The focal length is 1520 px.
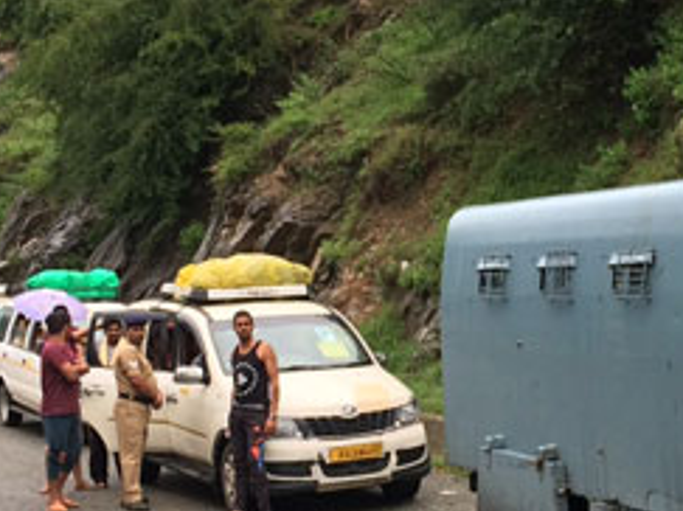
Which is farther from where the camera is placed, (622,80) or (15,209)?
(15,209)

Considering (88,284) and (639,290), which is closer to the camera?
(639,290)

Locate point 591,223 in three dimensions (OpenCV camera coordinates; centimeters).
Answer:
(127, -16, 769)

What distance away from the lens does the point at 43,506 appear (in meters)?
13.7

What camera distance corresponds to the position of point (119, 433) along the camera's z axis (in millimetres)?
13752

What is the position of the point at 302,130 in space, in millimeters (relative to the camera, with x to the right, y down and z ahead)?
(-692, -2244, 27973)

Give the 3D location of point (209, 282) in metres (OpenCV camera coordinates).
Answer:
(-1.33, 0.28, 15.68)

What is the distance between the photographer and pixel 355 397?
12961 millimetres

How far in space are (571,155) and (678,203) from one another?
14.0m

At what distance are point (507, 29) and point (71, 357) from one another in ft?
29.9

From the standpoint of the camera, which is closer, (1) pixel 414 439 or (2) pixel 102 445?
(1) pixel 414 439

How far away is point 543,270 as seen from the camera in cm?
811

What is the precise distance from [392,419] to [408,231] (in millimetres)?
10379

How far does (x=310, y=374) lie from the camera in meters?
13.4

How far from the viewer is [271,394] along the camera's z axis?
12402 mm

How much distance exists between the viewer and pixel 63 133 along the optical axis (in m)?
32.6

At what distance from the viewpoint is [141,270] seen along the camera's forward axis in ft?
105

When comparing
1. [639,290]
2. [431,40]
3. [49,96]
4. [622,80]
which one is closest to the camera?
[639,290]

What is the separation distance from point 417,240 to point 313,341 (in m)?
8.90

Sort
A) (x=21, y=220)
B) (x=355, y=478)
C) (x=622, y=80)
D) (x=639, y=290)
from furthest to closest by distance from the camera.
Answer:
(x=21, y=220), (x=622, y=80), (x=355, y=478), (x=639, y=290)

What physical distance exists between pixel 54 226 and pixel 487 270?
29338mm

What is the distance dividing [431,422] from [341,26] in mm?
15938

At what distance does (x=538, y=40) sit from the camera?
20285mm
